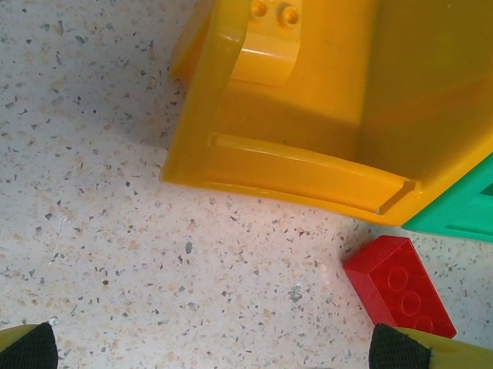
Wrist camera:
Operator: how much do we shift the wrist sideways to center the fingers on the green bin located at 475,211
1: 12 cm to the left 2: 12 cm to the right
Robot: 2
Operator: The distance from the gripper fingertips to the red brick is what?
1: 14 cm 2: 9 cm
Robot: 1
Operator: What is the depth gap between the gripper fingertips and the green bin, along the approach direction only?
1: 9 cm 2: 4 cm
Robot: 1
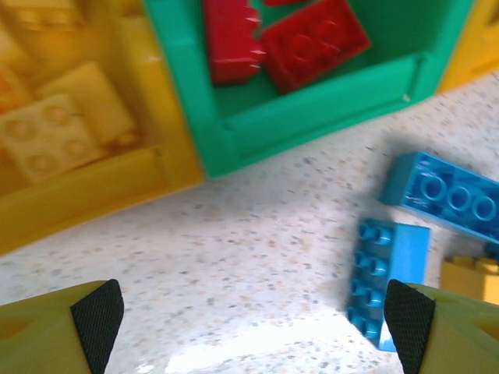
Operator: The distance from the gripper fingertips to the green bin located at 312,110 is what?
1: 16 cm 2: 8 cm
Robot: 2
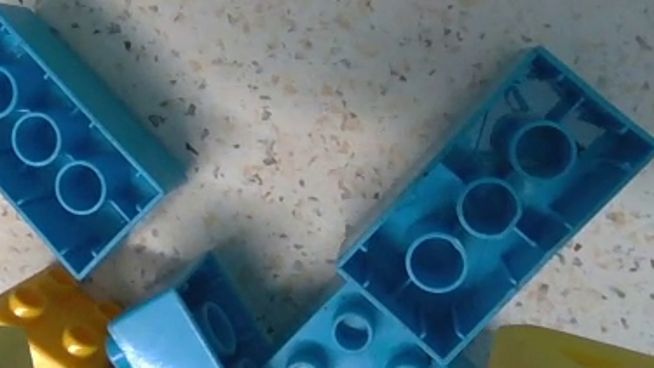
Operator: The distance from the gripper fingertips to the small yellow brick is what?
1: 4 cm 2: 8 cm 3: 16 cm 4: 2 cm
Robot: 2
